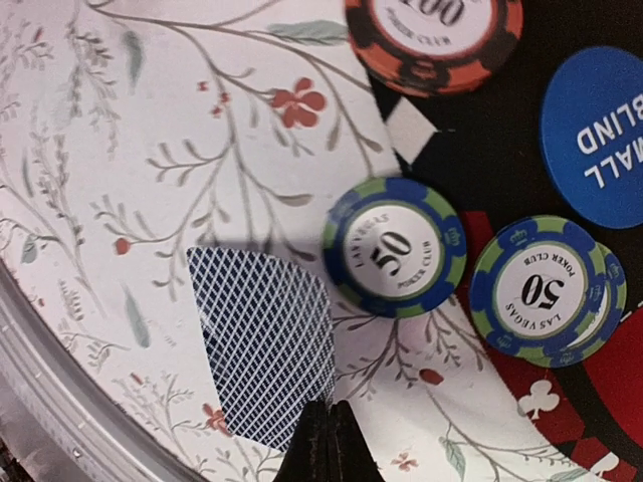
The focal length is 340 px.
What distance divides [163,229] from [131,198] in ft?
0.065

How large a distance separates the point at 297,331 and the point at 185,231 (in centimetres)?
5.4

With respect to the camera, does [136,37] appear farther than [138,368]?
No

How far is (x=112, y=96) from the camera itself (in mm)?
109

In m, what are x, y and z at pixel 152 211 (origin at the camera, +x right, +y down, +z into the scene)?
(-0.063, -0.010, 0.115)

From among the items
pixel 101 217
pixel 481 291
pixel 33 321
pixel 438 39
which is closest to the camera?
pixel 438 39

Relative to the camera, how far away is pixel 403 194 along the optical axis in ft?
0.278

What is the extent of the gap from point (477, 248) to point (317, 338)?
4.9 cm

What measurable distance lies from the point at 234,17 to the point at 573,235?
11.5 cm

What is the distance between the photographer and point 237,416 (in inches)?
4.26

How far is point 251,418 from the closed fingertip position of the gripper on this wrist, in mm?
31

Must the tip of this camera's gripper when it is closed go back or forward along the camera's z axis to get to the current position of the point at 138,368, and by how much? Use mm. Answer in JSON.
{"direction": "forward", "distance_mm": 47}

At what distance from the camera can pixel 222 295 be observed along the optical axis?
0.095 m

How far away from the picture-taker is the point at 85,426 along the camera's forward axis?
0.183m

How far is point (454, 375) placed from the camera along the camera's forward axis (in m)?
0.098

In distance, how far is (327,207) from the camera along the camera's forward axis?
97 mm

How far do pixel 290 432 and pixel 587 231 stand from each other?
111 millimetres

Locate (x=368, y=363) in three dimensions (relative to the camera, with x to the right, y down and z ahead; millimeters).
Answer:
(14, 40, 105)

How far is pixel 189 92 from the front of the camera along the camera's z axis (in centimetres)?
9.9

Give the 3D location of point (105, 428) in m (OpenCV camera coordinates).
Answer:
(-0.148, 0.129, 0.177)

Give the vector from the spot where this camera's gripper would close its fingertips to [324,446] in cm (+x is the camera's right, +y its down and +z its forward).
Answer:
(-0.1, -0.3, -2.1)

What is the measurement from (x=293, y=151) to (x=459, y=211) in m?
0.048

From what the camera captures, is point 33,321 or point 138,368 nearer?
point 138,368

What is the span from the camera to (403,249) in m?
0.089

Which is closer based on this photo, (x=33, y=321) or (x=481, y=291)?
(x=481, y=291)

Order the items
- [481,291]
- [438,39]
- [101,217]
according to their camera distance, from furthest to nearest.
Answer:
[101,217]
[481,291]
[438,39]

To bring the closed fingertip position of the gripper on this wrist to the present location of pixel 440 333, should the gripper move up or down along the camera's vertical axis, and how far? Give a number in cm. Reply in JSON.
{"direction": "up", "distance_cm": 2.4}
